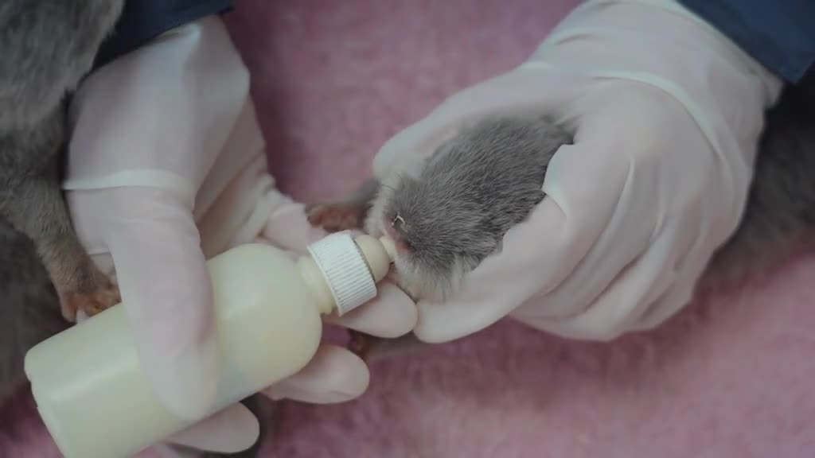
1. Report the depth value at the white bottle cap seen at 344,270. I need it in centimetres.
34.9 cm.
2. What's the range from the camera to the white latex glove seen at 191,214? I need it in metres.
0.378 m.
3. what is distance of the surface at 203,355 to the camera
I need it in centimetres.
33.9 cm.
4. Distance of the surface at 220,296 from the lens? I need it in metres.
0.351 m.
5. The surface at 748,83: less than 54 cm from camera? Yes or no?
Yes.
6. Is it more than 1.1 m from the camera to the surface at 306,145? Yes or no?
No.
